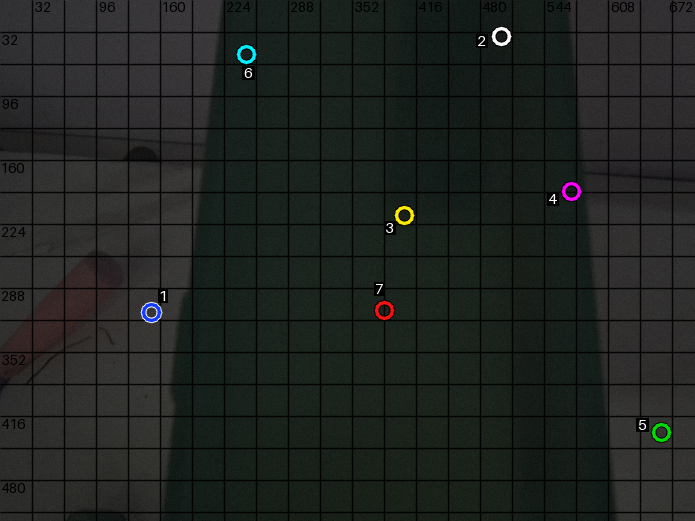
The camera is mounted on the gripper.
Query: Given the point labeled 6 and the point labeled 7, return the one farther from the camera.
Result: the point labeled 6
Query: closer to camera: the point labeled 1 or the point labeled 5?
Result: the point labeled 5
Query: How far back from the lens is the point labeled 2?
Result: 102 mm
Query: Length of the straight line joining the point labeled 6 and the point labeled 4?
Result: 67 mm
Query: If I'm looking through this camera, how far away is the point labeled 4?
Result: 92 mm
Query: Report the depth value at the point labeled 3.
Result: 95 mm
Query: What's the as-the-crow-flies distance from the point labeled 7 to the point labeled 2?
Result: 54 mm
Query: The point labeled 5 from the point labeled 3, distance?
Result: 197 mm
